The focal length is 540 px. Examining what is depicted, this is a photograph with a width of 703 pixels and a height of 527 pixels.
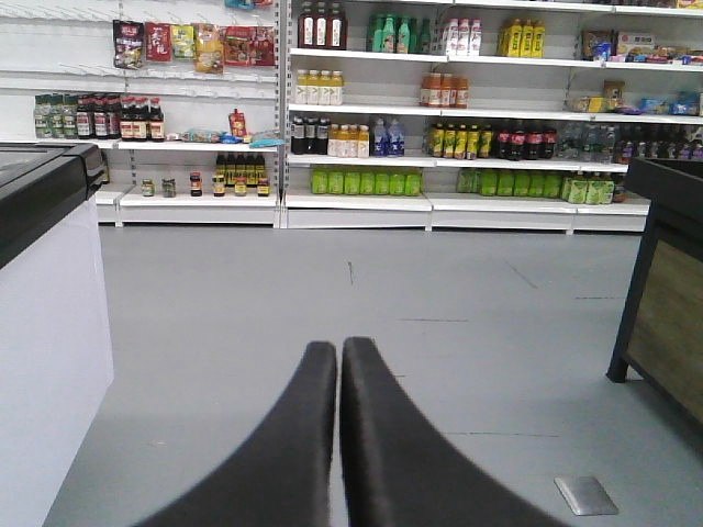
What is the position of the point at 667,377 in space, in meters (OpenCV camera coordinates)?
(0.960, 0.402, 1.616)

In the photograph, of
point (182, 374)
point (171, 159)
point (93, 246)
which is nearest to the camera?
point (93, 246)

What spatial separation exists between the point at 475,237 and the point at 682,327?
1732 mm

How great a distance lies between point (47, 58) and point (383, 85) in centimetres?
198.4

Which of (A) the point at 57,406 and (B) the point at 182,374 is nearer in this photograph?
(A) the point at 57,406

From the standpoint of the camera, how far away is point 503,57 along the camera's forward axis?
3.115 m

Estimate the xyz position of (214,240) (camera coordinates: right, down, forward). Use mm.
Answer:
(-684, 3, 2969)

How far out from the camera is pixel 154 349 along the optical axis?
6.220 feet

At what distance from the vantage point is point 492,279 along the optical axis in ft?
8.696

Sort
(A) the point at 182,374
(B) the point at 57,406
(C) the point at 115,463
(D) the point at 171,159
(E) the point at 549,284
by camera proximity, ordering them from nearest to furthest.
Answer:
(B) the point at 57,406 < (C) the point at 115,463 < (A) the point at 182,374 < (E) the point at 549,284 < (D) the point at 171,159

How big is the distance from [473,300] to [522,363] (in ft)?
1.692

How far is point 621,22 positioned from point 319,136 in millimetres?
1952

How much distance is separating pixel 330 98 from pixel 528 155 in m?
1.300

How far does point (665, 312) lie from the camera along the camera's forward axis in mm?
1632

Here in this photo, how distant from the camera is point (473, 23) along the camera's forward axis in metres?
3.096

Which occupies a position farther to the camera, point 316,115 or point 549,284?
point 316,115

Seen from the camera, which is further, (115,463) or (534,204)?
(534,204)

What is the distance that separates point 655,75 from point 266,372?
3.226m

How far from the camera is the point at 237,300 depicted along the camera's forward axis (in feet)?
7.525

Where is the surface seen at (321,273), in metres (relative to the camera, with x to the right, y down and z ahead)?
(-0.090, 0.161, 2.605)

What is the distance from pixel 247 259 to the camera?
2742 millimetres

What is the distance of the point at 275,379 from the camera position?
1.763 m

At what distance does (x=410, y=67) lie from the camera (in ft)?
11.106
